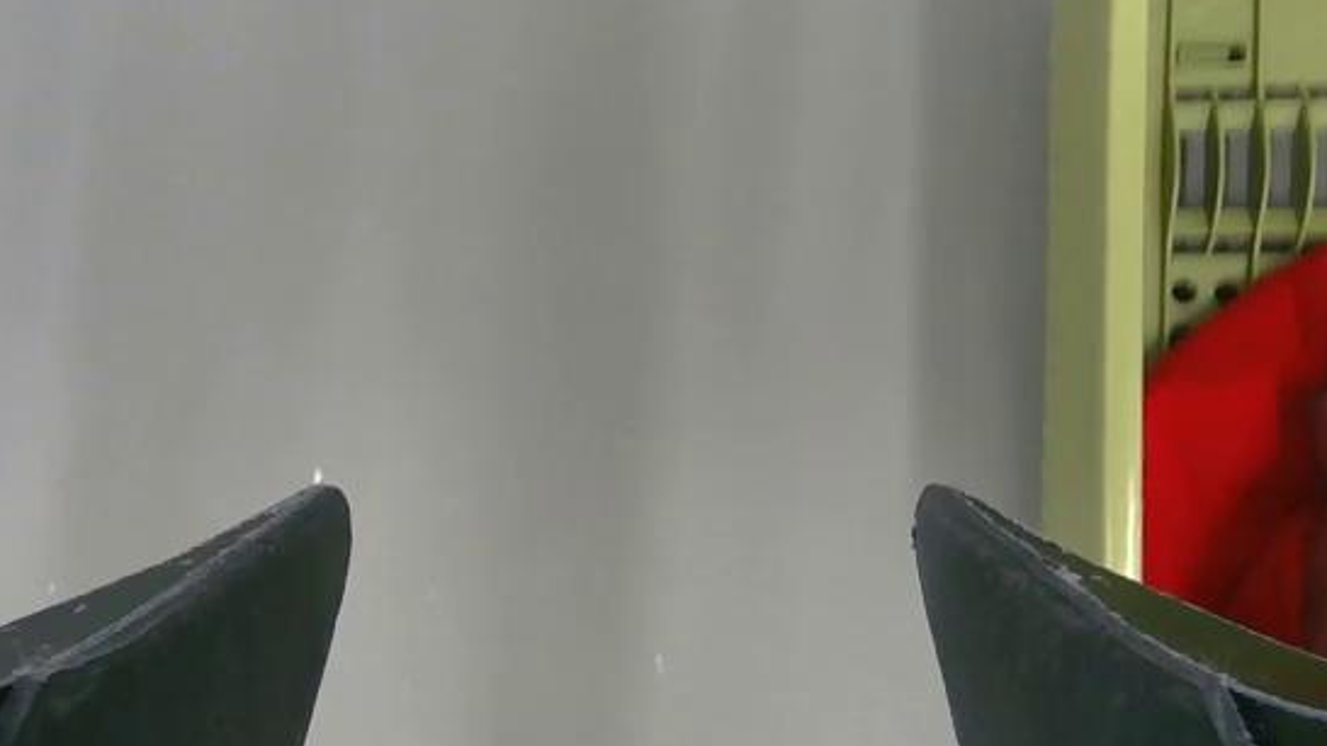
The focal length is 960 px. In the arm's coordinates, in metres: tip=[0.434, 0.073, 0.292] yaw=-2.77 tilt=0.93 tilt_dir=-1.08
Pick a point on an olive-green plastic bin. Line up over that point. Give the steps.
Olive-green plastic bin: pixel (1245, 8)
Going straight down, the gripper lands at: (731, 444)
Offset right in the image ≈ 0.202 m
Offset up in the image ≈ 0.174 m
Image right, in the arm's axes = (cos(yaw), sin(yaw)) = (cos(-2.77), sin(-2.77)) = (-0.932, -0.363)
Image up, in the arm's axes = (-sin(yaw), cos(yaw)) = (0.363, -0.932)
Move = offset right × image right + offset up × image up = 0.202 × (-0.932, -0.363) + 0.174 × (0.363, -0.932) = (-0.125, -0.235) m
Goal = tip + move = (0.434, 0.073) + (-0.125, -0.235) = (0.309, -0.162) m
Length of the move = √((-0.125)² + (-0.235)²) = 0.266 m
Already lined up (within 0.02 m)? 0.266 ≥ 0.02, so no
